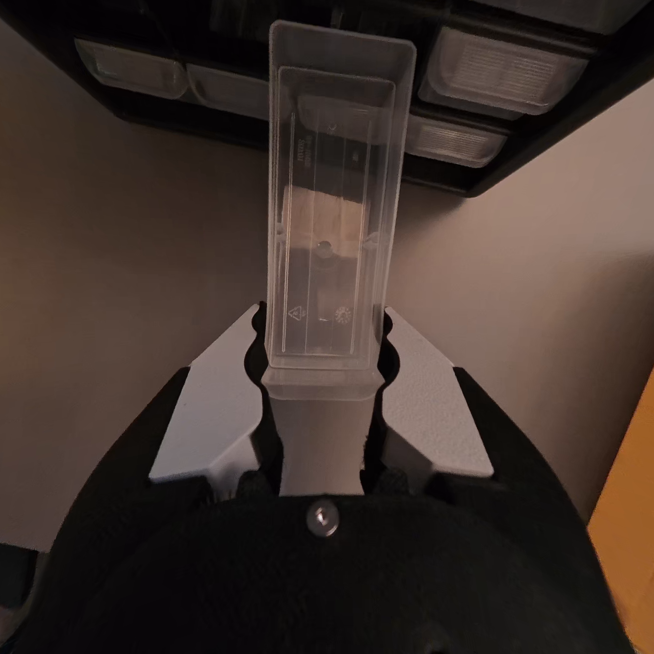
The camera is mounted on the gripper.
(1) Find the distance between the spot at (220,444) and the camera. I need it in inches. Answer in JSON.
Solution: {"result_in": 2.6}
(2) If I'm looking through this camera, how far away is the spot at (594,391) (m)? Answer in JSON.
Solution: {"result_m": 0.222}
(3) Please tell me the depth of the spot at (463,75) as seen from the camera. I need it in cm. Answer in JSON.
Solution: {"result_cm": 10.8}
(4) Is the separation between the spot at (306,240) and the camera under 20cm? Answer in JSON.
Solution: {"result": true}
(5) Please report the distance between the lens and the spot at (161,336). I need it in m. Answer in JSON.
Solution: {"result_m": 0.219}
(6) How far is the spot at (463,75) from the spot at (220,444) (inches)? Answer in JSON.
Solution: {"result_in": 6.1}
